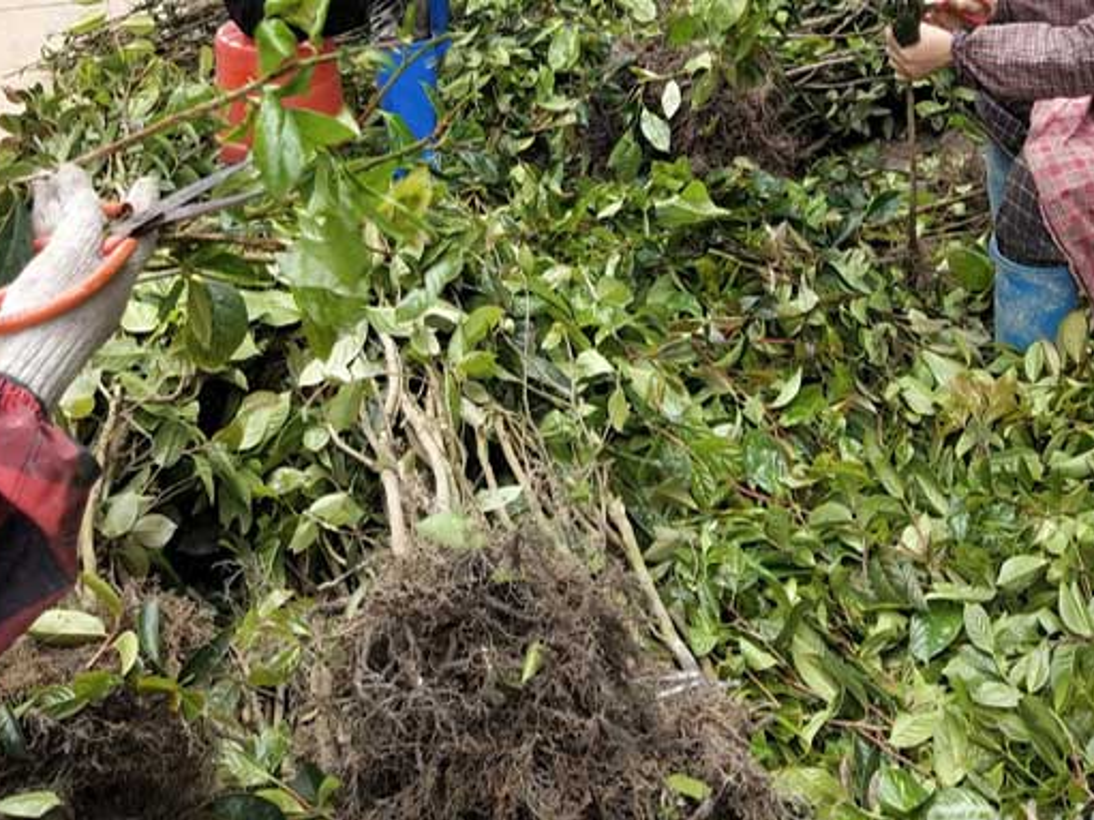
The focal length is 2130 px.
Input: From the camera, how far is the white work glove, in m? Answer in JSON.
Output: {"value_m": 1.24}
